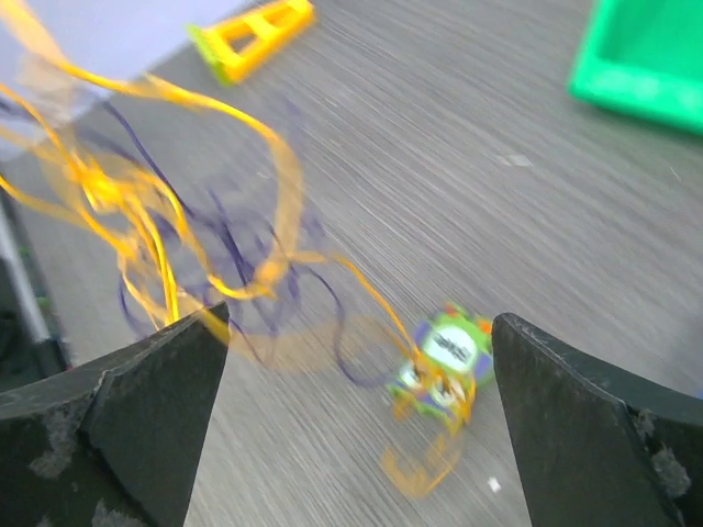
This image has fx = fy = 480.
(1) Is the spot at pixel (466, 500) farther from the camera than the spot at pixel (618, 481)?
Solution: Yes
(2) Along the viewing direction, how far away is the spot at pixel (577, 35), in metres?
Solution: 0.43
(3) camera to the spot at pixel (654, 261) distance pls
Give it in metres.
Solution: 0.31
